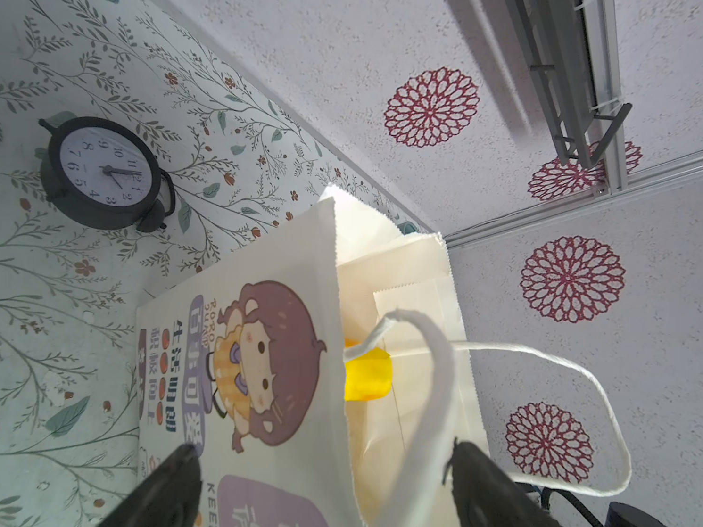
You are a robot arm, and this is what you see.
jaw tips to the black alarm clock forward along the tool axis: 239 millimeters
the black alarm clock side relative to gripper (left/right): left
